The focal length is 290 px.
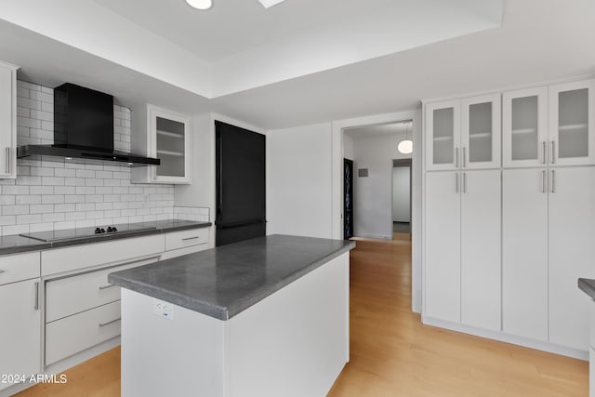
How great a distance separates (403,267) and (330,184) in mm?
2168

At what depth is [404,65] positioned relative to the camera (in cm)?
205

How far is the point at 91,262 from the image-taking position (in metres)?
2.15

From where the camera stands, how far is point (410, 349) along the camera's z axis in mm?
2361

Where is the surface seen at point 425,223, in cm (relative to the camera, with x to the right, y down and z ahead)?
(126, 25, 282)

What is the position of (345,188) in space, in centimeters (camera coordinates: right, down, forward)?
(124, -26, 740)

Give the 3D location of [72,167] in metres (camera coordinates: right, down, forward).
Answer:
(-2.04, -0.28, 2.59)

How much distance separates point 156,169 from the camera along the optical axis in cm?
300

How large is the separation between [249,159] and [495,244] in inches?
114

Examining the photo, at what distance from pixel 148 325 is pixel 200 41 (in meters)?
2.15

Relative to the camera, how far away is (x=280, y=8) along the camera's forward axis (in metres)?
1.95

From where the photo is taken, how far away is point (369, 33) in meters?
1.94

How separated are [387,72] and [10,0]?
230cm

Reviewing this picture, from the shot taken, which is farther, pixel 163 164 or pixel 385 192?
pixel 385 192

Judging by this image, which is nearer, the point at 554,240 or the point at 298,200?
the point at 554,240

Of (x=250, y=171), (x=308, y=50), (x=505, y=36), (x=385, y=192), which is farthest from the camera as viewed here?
(x=385, y=192)

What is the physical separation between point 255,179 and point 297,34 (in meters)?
2.09

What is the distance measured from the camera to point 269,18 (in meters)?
2.05

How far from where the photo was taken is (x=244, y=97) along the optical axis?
9.02ft

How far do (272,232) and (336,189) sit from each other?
1159 mm

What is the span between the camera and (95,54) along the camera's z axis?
188 cm

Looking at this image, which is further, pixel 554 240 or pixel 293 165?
pixel 293 165

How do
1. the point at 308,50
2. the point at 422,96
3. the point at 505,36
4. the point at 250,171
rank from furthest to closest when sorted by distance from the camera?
the point at 250,171 > the point at 422,96 > the point at 308,50 > the point at 505,36
